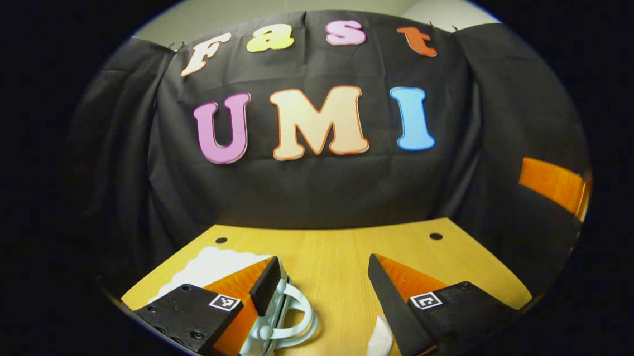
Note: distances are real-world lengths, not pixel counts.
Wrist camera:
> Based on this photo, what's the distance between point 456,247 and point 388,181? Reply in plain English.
Approximately 401mm.
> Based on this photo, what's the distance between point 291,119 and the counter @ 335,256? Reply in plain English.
Approximately 559mm.
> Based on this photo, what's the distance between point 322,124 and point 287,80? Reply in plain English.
Approximately 243mm.
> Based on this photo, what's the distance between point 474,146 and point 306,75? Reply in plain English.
Approximately 784mm.
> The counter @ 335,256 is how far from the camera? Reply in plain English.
The camera is 536mm from the counter @ 335,256.
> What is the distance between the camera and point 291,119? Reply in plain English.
604mm.
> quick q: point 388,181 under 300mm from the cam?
no
